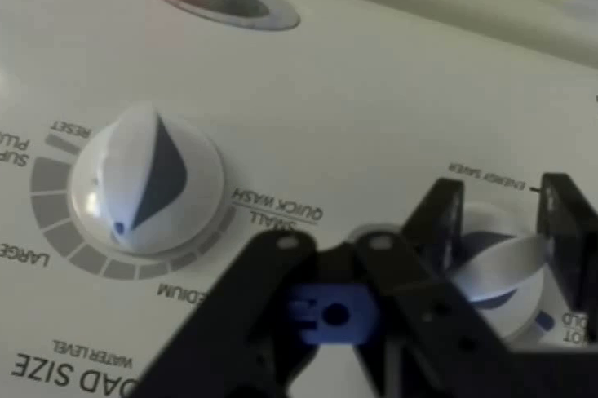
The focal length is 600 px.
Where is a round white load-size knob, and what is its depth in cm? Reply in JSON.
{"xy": [149, 167], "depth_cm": 14.3}
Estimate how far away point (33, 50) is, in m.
0.173
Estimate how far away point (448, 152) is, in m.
0.185
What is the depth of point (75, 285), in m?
0.157
